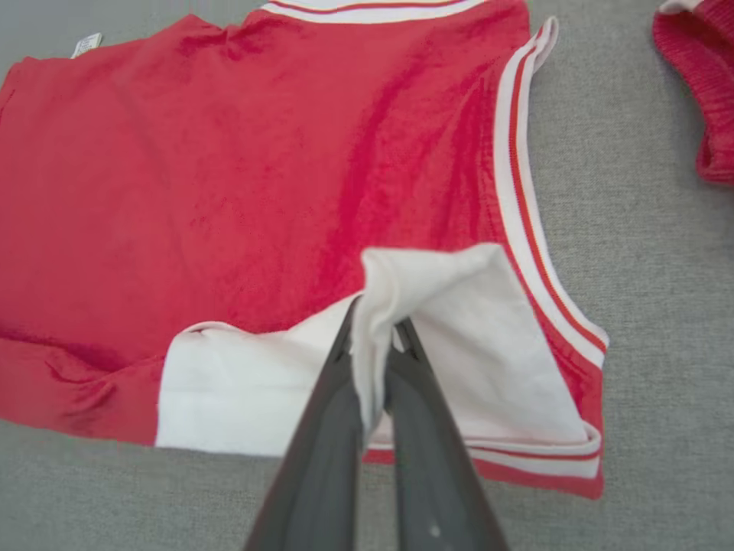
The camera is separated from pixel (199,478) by 18cm.
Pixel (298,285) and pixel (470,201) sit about 9cm from each other.
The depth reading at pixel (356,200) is 19cm.
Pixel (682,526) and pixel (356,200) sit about 19cm from each other.
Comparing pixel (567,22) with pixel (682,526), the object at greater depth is pixel (567,22).
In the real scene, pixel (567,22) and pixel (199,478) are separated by 31cm, point to point.
